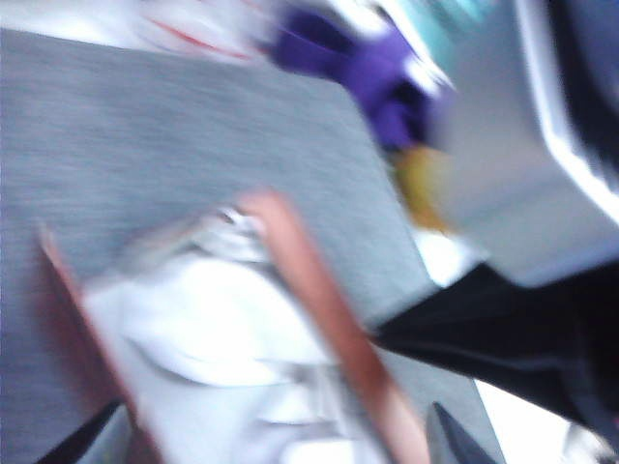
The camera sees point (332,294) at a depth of 168 mm.
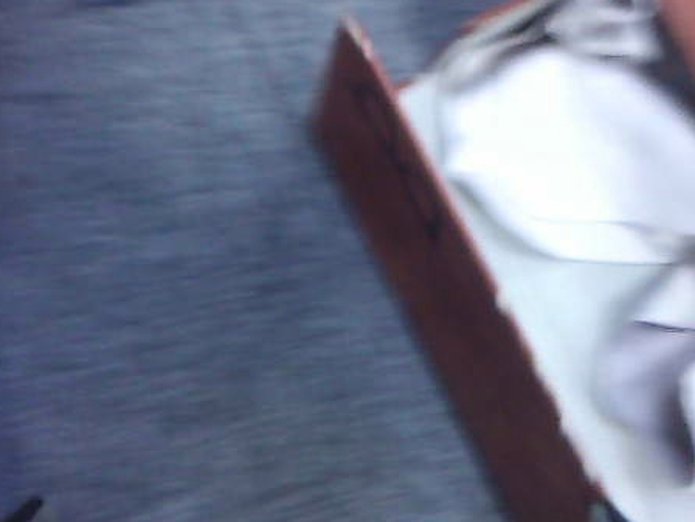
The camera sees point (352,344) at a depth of 158 mm.
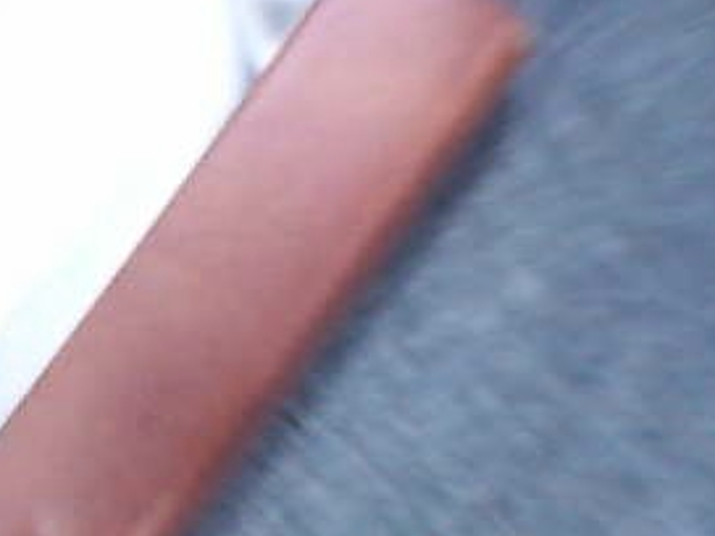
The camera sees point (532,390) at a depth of 157 mm.
